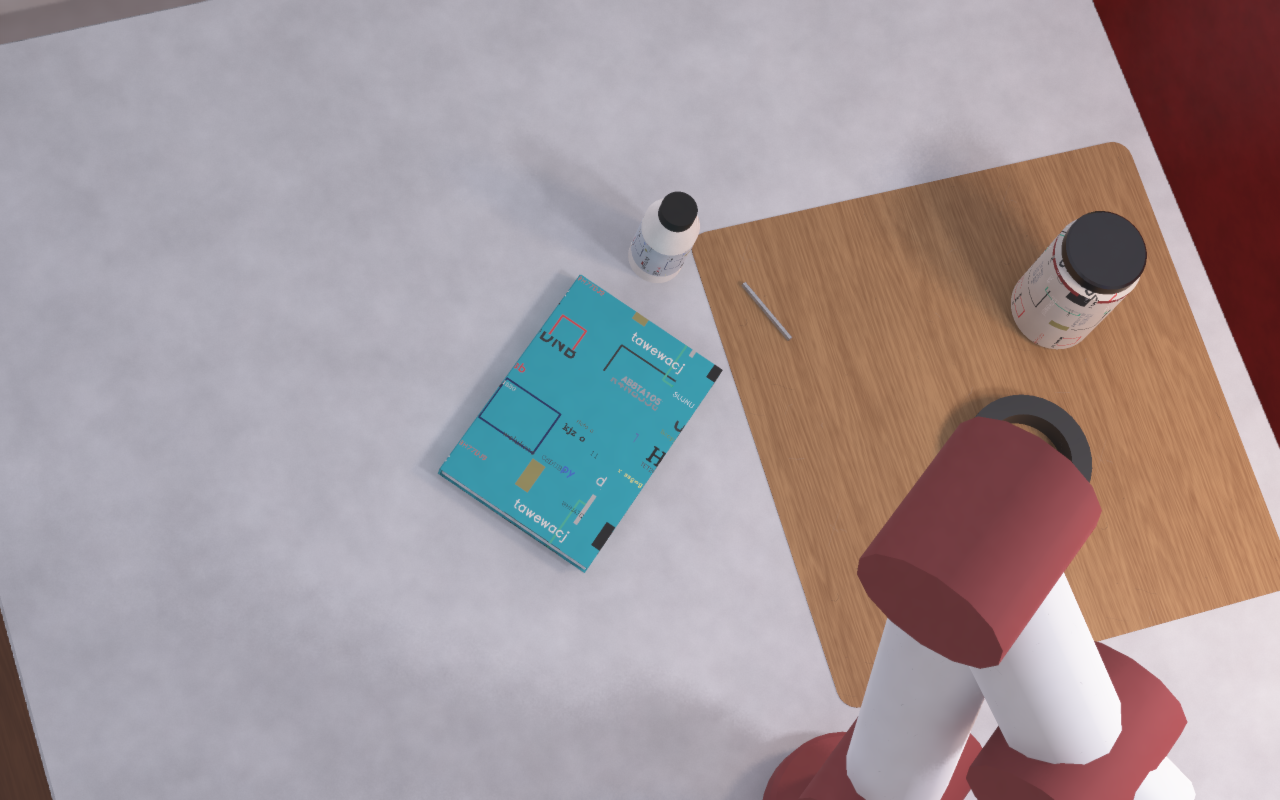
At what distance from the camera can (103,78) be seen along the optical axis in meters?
2.090

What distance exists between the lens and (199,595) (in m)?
1.965

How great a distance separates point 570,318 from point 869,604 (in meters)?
0.336

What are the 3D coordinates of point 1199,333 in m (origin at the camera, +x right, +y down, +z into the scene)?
(0.483, -0.057, 2.197)

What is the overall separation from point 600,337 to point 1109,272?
414 millimetres

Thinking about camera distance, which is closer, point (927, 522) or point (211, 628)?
point (927, 522)

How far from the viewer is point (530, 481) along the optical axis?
6.656 feet

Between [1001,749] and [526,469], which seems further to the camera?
[526,469]

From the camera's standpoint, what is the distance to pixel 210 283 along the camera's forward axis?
204.9 cm

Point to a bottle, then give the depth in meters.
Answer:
(664, 238), 2.046 meters

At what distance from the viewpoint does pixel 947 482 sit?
4.673 ft

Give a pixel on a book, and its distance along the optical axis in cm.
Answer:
[580,423], 205.2 cm

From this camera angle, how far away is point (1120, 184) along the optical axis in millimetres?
2230

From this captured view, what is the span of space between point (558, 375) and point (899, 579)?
68.6cm

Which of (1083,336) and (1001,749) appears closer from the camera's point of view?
(1001,749)

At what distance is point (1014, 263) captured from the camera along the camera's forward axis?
7.172 feet

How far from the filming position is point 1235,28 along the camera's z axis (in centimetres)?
258.1

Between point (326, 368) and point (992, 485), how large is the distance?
777mm

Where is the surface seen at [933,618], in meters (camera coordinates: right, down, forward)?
(0.165, 0.123, 1.433)
